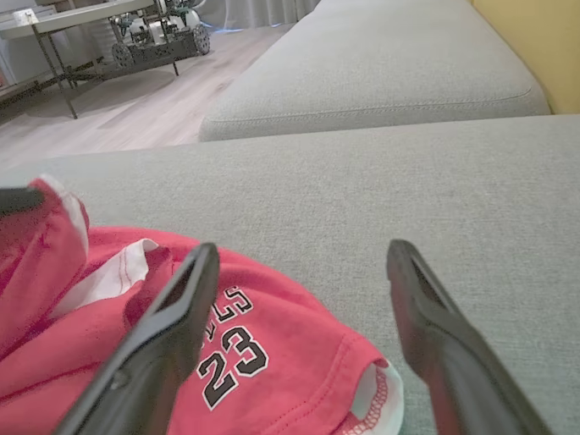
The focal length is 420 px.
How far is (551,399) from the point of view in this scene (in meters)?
0.175

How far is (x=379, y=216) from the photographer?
289 millimetres

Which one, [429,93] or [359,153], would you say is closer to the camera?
[359,153]

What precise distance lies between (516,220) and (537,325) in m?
0.082

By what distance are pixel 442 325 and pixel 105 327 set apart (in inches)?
6.18

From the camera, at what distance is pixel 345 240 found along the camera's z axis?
27.5cm

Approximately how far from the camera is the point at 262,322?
20.4 centimetres

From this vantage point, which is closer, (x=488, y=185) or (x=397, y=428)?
(x=397, y=428)

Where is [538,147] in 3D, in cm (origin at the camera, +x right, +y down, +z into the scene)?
(20.0, -5.6, 33.1)

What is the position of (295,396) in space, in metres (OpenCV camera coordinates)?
(0.002, 0.072, 0.177)

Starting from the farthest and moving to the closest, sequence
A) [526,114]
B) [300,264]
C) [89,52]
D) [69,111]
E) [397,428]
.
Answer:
[89,52] → [69,111] → [526,114] → [300,264] → [397,428]

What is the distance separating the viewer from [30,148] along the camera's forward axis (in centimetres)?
178.0

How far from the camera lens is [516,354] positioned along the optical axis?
19.3cm

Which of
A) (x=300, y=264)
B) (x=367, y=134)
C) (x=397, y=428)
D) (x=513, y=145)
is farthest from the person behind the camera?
(x=367, y=134)

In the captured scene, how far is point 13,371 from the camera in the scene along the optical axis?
0.587 ft

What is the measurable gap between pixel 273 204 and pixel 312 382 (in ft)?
0.553

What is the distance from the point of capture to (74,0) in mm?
2497

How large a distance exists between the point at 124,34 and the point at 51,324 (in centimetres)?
293.4

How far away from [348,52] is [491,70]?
257 mm

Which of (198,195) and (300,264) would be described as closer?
(300,264)

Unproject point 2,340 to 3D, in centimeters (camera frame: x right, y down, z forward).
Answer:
(-12.5, 5.3, 18.7)

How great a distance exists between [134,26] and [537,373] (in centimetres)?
304.2

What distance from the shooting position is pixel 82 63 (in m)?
2.836
